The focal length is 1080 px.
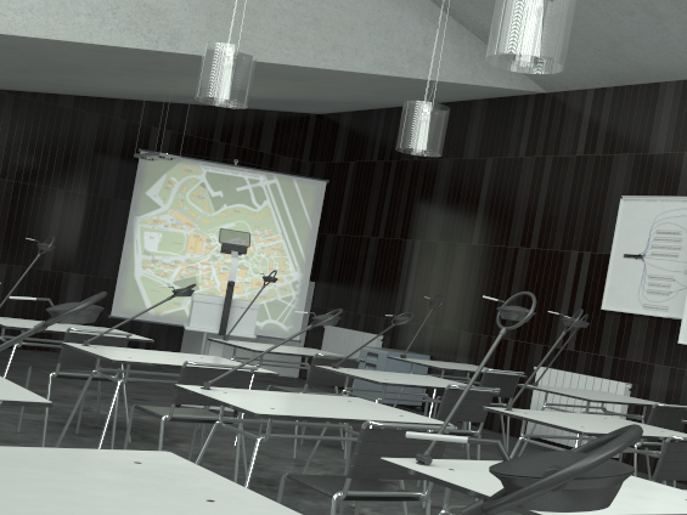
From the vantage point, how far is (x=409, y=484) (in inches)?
258

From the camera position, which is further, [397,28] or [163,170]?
[163,170]

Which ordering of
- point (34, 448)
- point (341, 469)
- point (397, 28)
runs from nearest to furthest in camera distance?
point (34, 448), point (341, 469), point (397, 28)

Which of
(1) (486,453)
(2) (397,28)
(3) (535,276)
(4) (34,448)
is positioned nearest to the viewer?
(4) (34,448)

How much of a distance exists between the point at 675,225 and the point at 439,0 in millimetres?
2795

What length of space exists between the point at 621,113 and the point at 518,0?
4.92m

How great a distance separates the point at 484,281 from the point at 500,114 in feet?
5.52

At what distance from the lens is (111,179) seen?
477 inches

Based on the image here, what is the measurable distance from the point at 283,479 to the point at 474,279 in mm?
6717

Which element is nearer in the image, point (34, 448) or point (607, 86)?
point (34, 448)

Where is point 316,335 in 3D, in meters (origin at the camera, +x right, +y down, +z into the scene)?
(-0.31, 0.93, 12.76)

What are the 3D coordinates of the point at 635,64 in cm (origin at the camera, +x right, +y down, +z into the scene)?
(245, -162, 897)

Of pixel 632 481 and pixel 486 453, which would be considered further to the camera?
pixel 486 453

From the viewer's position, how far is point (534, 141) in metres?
10.2

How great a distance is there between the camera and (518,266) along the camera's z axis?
10.1m

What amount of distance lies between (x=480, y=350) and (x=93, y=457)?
8040 mm

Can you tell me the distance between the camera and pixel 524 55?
4.82 metres

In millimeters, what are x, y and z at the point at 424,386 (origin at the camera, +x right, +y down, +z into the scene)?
(459, 729, 6029)

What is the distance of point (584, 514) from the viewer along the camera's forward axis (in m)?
2.64

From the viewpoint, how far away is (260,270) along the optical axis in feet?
38.6

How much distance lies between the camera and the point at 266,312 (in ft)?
38.6

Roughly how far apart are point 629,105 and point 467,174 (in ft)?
6.94

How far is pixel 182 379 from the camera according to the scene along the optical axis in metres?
5.06
